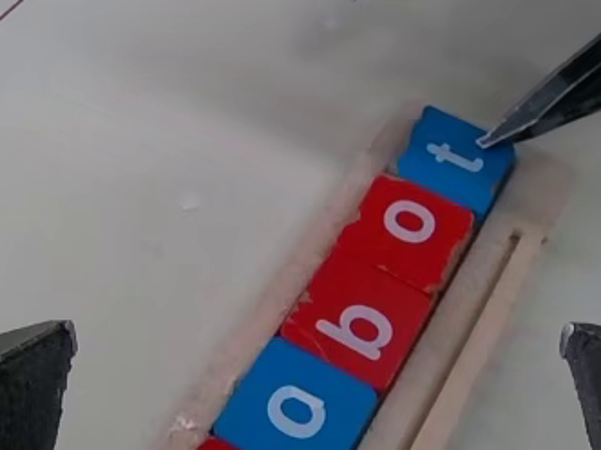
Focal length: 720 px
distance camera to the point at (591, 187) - 8.9 inches
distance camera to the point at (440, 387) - 7.3 inches
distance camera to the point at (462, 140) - 9.0 inches
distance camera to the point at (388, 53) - 9.7 inches
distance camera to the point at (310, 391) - 7.0 inches
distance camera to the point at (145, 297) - 7.4 inches
